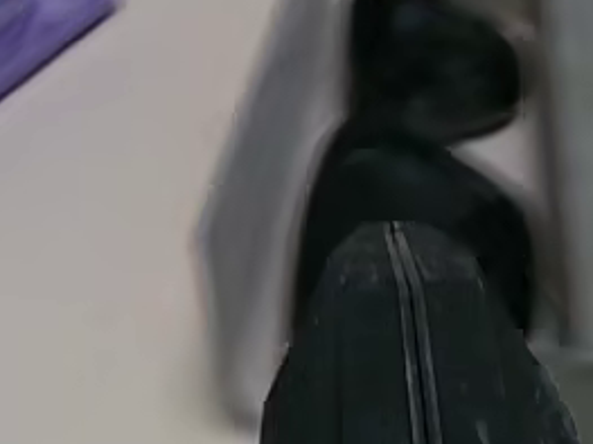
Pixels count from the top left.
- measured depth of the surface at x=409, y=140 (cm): 20
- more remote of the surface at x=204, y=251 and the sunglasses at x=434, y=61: sunglasses at x=434, y=61
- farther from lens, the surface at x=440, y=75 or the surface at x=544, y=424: surface at x=440, y=75
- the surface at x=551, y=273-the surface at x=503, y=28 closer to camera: surface at x=551, y=273
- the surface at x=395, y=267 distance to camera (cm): 11
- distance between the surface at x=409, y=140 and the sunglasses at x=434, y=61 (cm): 4
